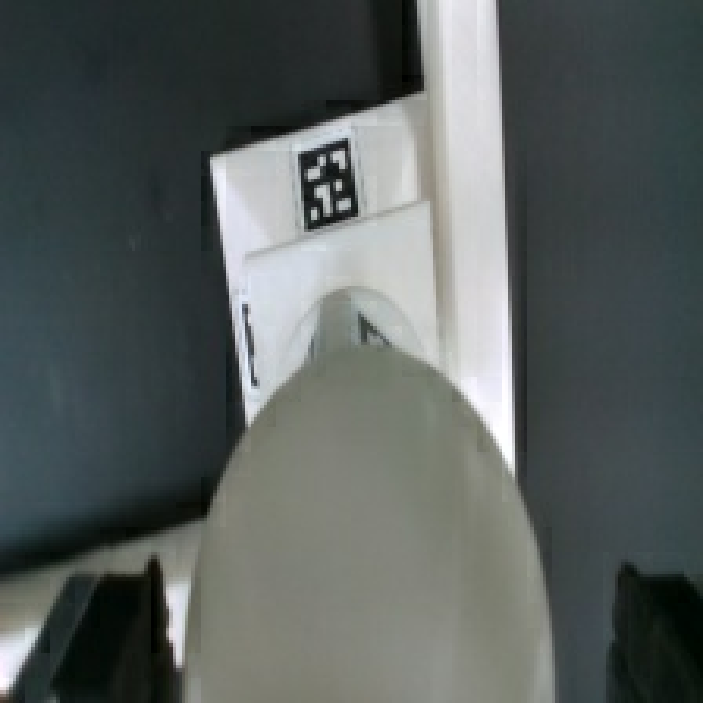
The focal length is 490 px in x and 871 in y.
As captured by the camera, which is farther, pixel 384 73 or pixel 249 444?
pixel 384 73

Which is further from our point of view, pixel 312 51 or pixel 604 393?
pixel 604 393

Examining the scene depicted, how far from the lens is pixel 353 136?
0.621 ft

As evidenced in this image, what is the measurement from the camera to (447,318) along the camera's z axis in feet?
0.64

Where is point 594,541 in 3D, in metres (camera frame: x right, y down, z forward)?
(0.115, 0.053, 0.241)

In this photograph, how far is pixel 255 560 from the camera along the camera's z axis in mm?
79

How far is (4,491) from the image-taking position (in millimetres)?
206

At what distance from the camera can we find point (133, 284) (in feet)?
0.66

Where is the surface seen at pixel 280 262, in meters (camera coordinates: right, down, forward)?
(-0.022, -0.014, 0.143)

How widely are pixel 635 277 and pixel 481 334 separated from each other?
0.09 meters

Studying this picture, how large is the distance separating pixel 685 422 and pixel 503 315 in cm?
11.5

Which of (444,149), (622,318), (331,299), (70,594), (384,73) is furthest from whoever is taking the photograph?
(622,318)

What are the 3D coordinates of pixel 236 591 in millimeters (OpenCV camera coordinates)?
(-19, 22, 79)

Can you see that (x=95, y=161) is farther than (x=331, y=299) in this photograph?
Yes

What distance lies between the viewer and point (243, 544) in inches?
3.12

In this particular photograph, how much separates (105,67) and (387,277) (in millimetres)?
121

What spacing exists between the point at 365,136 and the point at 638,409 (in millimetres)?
149

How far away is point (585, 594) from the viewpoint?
245 millimetres

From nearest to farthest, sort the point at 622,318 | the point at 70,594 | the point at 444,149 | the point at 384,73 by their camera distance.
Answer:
the point at 70,594, the point at 444,149, the point at 384,73, the point at 622,318

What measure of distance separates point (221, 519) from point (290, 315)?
6.8 cm

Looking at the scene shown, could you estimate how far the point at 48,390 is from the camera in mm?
203

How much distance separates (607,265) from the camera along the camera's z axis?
221mm
